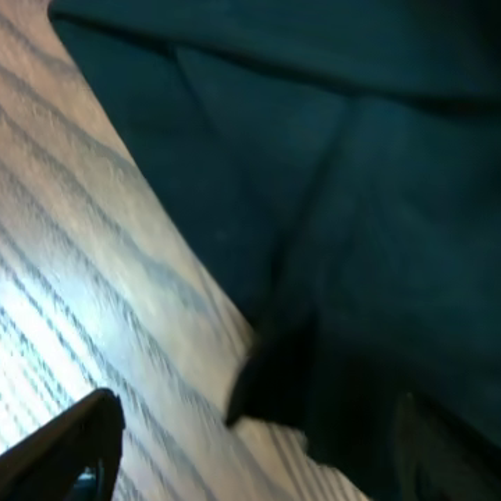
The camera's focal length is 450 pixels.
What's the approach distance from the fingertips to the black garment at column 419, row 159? 0.074 m
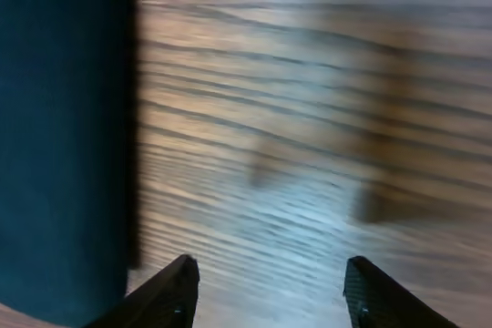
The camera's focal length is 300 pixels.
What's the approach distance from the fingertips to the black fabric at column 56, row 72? 0.036 m
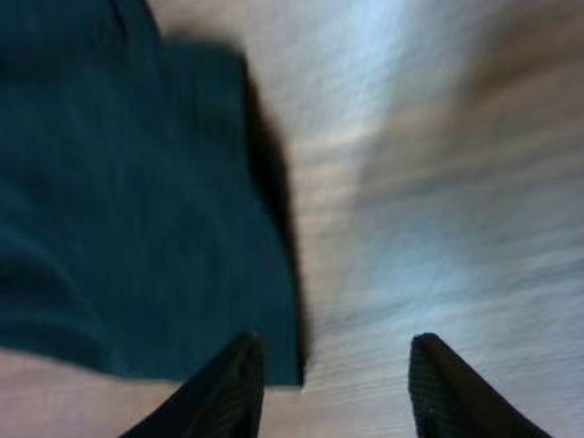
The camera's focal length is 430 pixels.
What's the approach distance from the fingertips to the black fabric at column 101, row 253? 0.080 m
